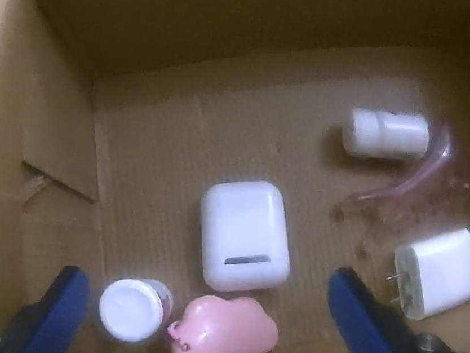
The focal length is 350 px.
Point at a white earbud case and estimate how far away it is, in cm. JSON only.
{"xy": [244, 235], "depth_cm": 16.3}
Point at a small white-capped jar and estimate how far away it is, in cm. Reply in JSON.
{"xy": [131, 310], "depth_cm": 13.1}
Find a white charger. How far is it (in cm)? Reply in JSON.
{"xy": [438, 273], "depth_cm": 14.5}
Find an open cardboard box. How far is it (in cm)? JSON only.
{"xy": [269, 5], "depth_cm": 16.5}
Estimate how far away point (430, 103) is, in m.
0.20
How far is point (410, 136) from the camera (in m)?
0.17
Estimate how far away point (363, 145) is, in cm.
17.2
